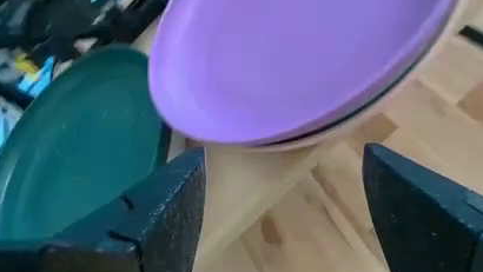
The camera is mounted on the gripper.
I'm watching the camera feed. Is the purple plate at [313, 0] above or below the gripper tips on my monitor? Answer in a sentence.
The purple plate at [313, 0] appears above the gripper tips in the frame.
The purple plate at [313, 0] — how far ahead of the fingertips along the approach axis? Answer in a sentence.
It's 148 millimeters.
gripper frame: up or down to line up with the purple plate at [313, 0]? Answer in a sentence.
Move the gripper up.
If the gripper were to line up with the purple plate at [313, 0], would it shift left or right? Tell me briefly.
Right, that's it.
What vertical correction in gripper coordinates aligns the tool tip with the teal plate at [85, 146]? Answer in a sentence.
It's 84 millimeters down in the gripper's frame.
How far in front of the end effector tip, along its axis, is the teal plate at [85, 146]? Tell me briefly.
165 millimeters from the fingertips.
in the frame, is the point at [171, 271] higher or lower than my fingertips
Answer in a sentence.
The point at [171, 271] is lower in the frame.
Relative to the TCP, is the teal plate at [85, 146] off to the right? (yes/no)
No.
